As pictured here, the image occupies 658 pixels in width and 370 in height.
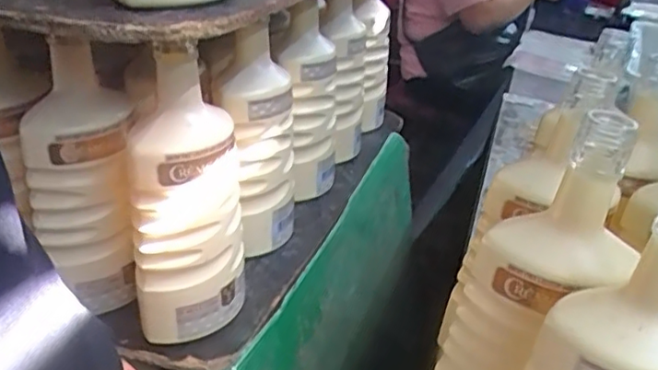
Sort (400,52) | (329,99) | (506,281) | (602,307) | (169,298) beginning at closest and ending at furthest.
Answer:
(602,307) → (506,281) → (169,298) → (329,99) → (400,52)

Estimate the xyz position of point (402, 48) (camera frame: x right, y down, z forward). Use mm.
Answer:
(162, -303, 1359)

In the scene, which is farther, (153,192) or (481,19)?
(481,19)

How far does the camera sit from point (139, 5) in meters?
0.366

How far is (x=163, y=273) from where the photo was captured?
1.499 feet

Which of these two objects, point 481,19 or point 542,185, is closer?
point 542,185

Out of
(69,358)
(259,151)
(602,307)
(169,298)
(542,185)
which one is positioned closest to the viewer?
(69,358)

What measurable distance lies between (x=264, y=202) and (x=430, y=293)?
38.1cm

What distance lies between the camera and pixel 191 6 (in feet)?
1.210

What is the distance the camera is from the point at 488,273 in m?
0.372

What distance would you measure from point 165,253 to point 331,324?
0.871 ft

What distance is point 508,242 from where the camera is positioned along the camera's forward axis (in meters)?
0.366

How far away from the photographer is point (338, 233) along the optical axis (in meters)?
0.645

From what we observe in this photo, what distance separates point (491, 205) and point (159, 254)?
0.795ft

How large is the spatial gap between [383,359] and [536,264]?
44.2cm

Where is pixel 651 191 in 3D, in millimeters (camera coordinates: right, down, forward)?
(247, 5, 471)

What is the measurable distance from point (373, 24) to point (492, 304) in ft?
1.430

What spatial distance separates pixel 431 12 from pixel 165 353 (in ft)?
2.966

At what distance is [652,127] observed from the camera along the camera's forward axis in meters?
0.493

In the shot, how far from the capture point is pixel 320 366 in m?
0.648

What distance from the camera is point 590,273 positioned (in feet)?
1.117

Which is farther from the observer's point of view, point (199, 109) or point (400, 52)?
point (400, 52)

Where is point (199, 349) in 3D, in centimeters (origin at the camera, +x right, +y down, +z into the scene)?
(-10.2, 13.0, 48.3)
